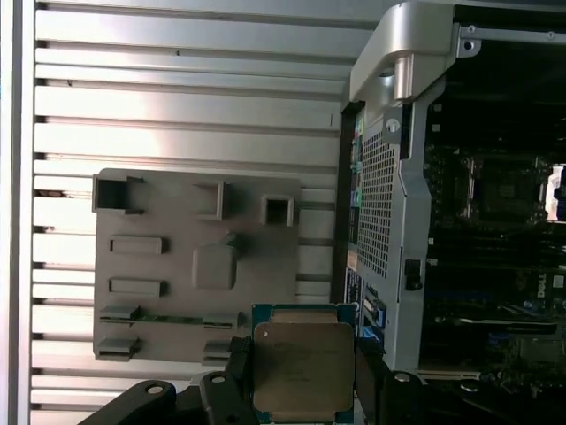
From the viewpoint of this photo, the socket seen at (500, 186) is 37.0 cm away.
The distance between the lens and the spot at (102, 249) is 37.3 cm.
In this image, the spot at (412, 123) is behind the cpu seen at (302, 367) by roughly 8.6 cm.
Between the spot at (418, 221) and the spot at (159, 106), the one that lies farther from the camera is the spot at (159, 106).
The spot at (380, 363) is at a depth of 12.3 cm.
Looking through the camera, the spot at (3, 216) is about 37.4 cm away.
